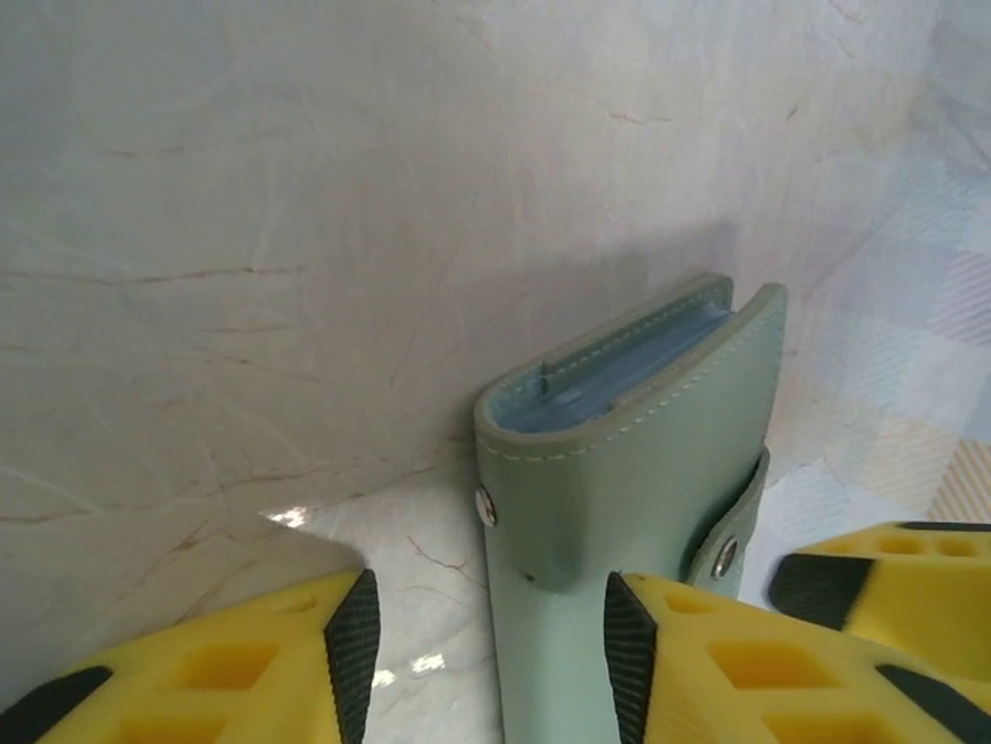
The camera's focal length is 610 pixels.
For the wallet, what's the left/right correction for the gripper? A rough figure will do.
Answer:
The lateral shift required before the jaws line up with the wallet is 2 cm right.
